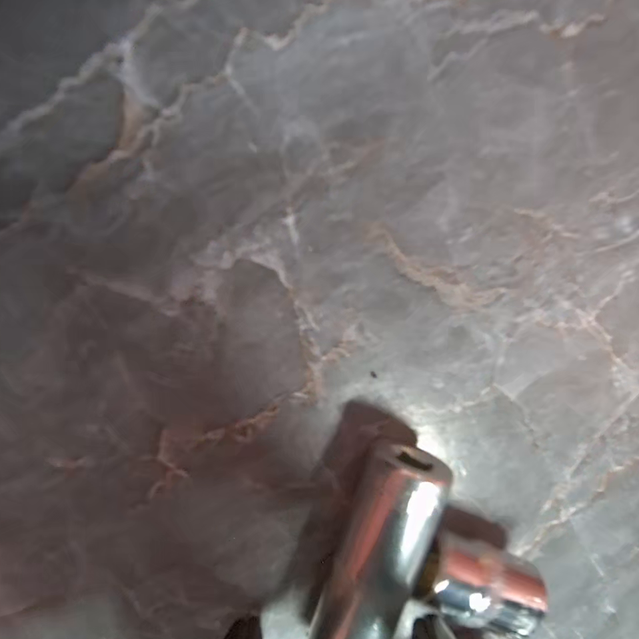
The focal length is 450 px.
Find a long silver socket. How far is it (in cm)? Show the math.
Position in the image: (406, 482)
Edge pixels: (334, 561), (412, 588)
Apparent size = √((412 - 334)² + (588 - 561)²) = 83 px
Actual size ≈ 1.6 cm
Depth = focal length · actual size / apparent size = 450 · 1.6 / 83 = 8.7 cm
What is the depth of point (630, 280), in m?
0.10
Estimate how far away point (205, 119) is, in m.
0.07
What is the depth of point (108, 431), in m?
0.08
